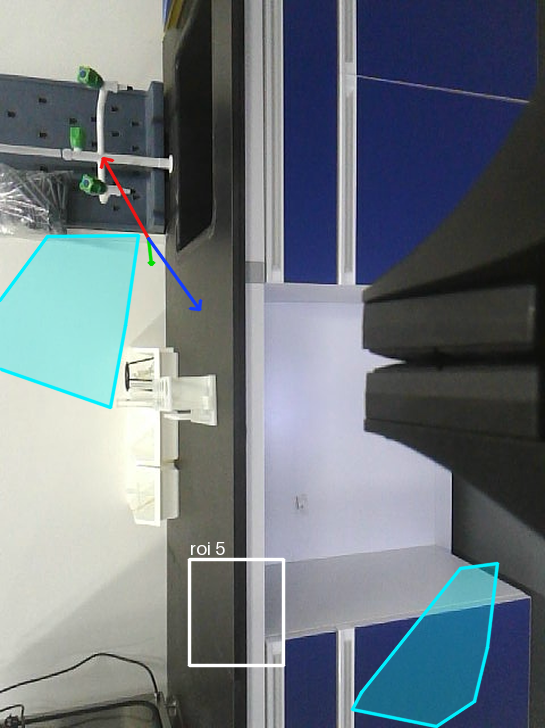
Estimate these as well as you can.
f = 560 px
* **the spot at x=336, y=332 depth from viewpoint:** 1.43 m
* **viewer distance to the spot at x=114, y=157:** 1.48 m
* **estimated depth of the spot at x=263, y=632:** 1.03 m
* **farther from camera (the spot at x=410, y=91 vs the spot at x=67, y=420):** the spot at x=67, y=420
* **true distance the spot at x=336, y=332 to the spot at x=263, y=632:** 0.72 m
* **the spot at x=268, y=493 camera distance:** 1.39 m
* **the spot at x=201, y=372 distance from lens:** 1.23 m
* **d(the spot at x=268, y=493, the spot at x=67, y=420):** 0.65 m
